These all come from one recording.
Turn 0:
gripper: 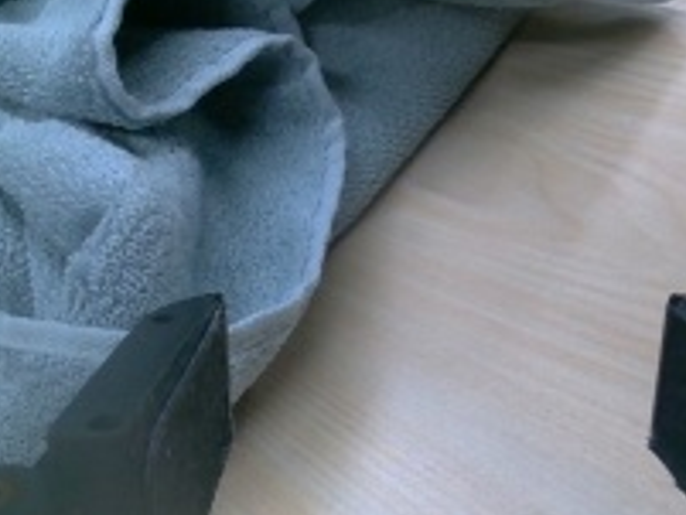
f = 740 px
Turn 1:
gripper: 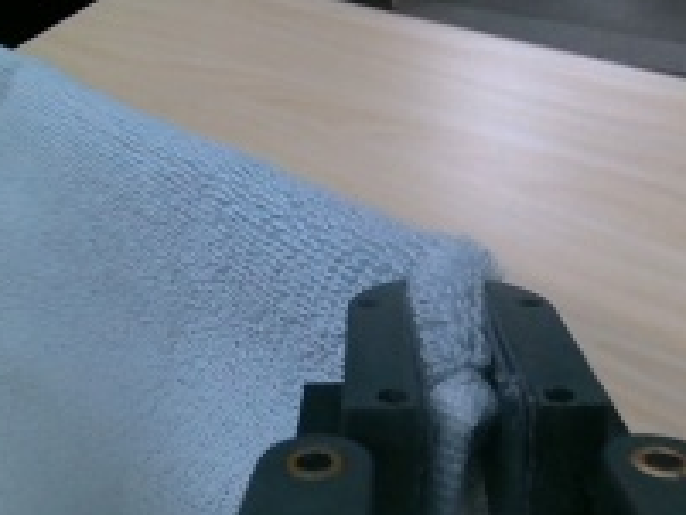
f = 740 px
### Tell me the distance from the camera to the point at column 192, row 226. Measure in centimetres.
18.1

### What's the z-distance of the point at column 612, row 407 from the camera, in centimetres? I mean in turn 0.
16.8

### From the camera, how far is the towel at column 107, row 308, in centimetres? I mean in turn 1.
19.8

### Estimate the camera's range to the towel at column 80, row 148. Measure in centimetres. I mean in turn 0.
18.9

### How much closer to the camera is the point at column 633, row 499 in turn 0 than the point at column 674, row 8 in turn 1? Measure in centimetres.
142.1

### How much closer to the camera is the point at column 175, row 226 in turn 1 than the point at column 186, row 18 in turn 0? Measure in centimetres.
4.5

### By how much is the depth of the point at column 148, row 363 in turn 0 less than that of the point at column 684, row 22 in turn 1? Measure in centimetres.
144.7

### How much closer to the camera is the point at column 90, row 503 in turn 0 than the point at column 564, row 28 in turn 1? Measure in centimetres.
154.8

